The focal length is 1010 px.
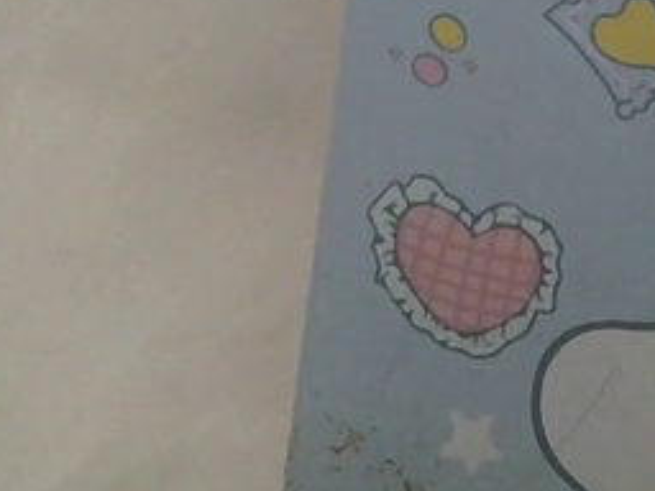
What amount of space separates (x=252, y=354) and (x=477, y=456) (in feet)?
0.291

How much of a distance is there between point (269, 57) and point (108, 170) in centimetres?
3.7

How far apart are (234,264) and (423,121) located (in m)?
0.089

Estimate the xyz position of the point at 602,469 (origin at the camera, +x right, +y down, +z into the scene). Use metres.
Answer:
(0.026, 0.021, 0.093)

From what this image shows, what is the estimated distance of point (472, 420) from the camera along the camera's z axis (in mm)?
97

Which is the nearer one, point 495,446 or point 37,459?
point 495,446

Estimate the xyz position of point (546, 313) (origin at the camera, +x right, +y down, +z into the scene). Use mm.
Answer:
(21, 6, 96)

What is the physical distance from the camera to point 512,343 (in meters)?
0.097

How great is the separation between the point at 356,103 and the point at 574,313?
30 millimetres

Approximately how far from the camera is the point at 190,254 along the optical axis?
0.607 feet

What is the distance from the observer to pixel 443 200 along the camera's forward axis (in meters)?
0.099

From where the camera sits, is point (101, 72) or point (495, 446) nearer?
point (495, 446)

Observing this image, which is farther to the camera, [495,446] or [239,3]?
[239,3]

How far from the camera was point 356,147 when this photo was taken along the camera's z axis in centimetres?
10.2

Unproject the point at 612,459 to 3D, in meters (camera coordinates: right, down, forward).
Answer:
(0.027, 0.020, 0.093)

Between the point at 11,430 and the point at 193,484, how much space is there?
0.037 m

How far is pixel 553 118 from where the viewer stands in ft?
0.315

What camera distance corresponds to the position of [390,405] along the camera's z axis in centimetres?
9.9

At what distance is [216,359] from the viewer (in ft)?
0.598

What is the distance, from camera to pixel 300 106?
0.598ft
